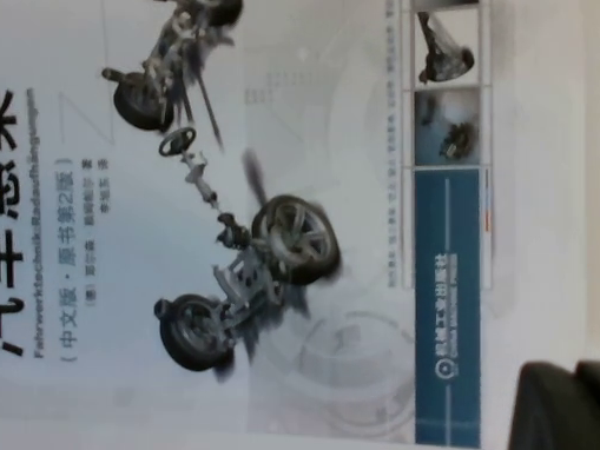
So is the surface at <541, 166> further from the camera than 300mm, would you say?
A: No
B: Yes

A: No

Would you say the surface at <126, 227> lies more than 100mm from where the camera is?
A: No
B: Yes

B: Yes

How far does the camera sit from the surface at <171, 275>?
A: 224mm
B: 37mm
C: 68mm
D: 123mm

A: 224mm

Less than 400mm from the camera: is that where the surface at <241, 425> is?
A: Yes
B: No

A: Yes

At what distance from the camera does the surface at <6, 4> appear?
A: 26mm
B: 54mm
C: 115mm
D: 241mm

D: 241mm

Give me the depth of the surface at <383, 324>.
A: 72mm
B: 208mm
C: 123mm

B: 208mm

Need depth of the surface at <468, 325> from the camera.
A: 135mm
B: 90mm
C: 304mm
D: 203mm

D: 203mm

